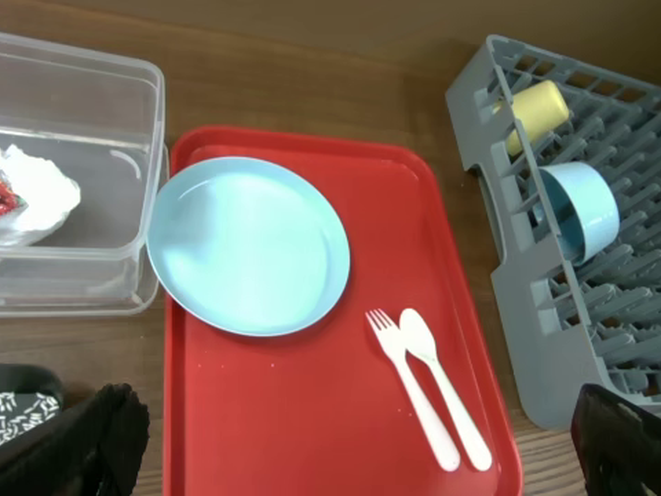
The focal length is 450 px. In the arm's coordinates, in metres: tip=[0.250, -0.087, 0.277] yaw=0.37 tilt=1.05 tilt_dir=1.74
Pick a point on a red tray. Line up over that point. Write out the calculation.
Red tray: at (318, 412)
Going straight down, the gripper lands at: (225, 487)
Gap right in the picture ≈ 0.068 m
Gap up in the picture ≈ 0.058 m
Picture right, in the arm's axes = (cos(yaw), sin(yaw)) = (cos(0.37), sin(0.37)) = (0.932, 0.362)
Picture up, in the arm's axes = (-sin(yaw), cos(yaw)) = (-0.362, 0.932)
Move = gap right × picture right + gap up × picture up = 0.068 × (0.932, 0.362) + 0.058 × (-0.362, 0.932) = (0.042, 0.079) m
Target = tip + move = (0.250, -0.087) + (0.042, 0.079) = (0.292, -0.008) m
Length of the move = √(0.042² + 0.079²) = 0.089 m
Lined up before moving (within 0.02 m)? 0.089 ≥ 0.02, so no
